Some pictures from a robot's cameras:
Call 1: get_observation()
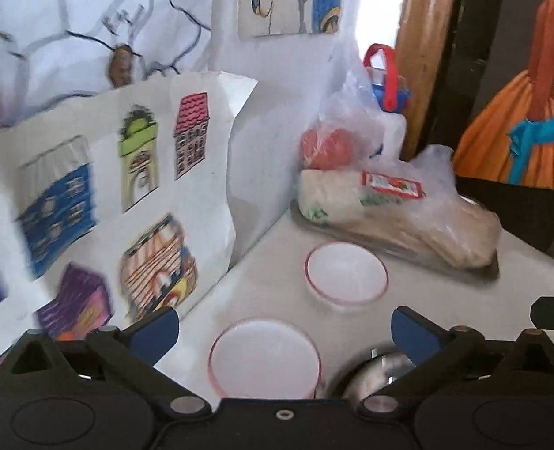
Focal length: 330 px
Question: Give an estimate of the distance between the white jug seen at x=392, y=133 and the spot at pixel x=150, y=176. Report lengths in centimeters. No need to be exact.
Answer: 35 cm

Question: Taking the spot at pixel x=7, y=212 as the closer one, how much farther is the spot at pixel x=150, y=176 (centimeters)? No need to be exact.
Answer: 9 cm

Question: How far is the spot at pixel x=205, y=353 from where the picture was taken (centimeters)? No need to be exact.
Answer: 28 cm

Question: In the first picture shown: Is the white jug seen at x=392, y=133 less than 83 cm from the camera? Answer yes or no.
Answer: yes

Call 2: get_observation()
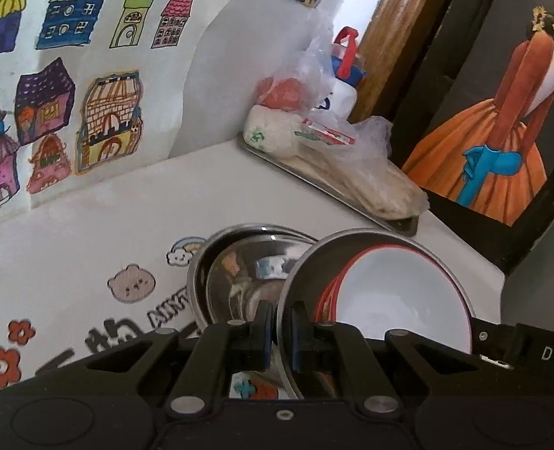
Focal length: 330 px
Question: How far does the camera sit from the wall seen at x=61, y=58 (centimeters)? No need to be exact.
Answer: 20 cm

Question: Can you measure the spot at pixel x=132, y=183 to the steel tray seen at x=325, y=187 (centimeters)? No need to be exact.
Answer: 26 cm

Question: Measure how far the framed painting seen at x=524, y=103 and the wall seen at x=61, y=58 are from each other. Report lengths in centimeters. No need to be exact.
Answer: 107 cm

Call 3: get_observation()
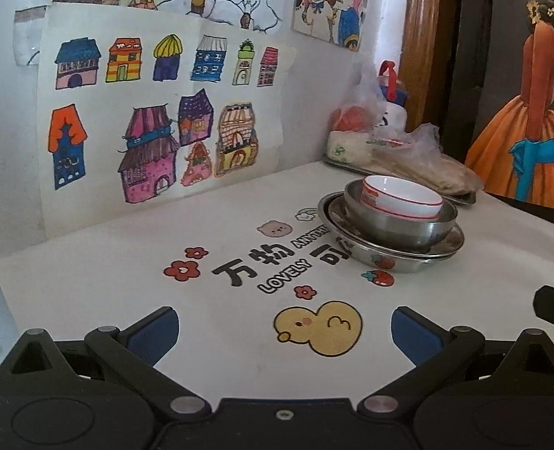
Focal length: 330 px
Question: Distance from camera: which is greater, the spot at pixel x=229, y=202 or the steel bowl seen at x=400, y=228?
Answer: the spot at pixel x=229, y=202

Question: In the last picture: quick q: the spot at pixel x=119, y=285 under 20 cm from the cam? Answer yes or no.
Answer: no

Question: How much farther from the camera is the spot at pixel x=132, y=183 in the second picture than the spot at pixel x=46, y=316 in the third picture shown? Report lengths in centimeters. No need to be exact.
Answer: 14 cm

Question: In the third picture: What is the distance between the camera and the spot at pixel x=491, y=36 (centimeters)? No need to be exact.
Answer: 71 cm

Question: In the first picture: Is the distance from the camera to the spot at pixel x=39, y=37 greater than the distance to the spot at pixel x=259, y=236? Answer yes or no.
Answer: no

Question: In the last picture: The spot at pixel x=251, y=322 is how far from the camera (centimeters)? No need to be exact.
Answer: 23 cm

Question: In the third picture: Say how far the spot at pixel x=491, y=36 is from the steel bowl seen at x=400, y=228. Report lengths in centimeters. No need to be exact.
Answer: 86 cm

